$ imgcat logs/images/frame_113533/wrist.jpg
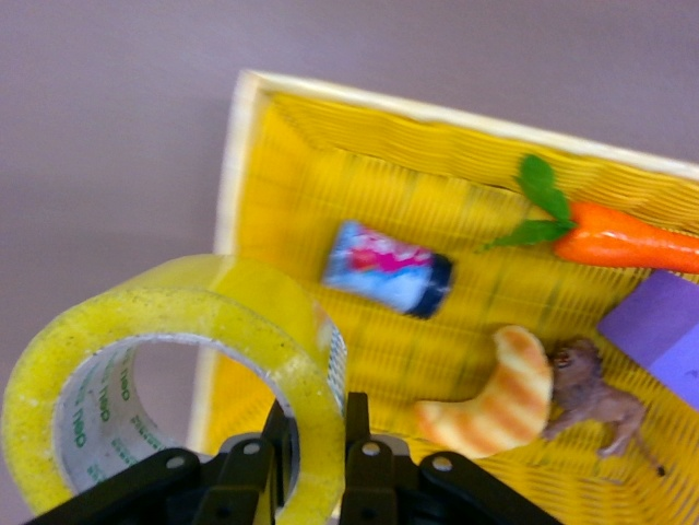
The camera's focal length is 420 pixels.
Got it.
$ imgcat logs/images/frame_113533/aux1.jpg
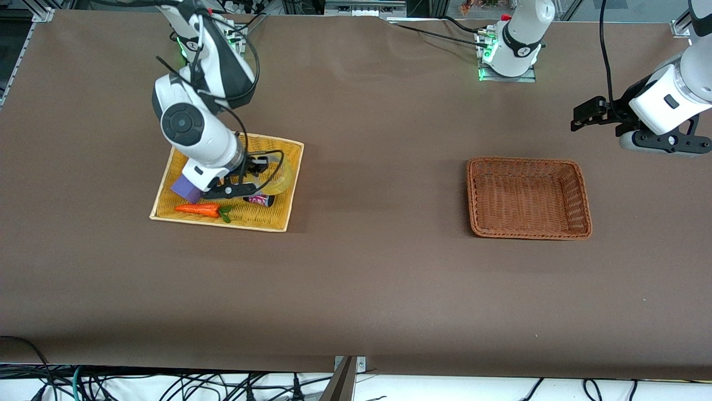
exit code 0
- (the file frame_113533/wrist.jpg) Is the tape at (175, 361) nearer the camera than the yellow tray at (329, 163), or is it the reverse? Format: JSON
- {"answer": "yellow tray"}
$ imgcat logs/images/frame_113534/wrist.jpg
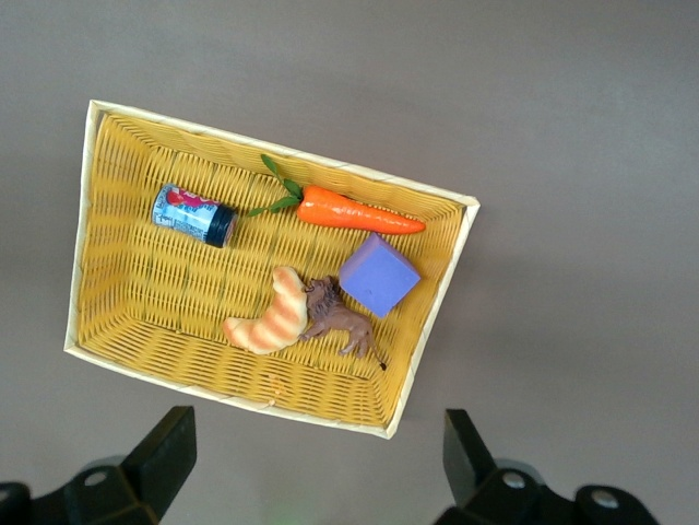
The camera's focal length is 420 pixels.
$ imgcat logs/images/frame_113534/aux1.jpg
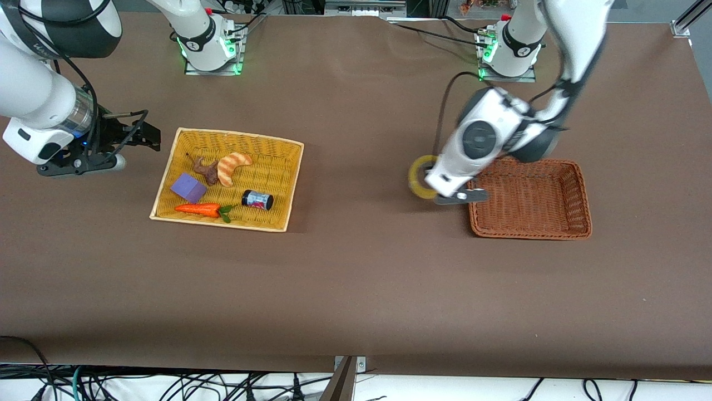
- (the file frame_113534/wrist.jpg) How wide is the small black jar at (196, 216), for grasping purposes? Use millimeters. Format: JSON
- {"answer_mm": 42}
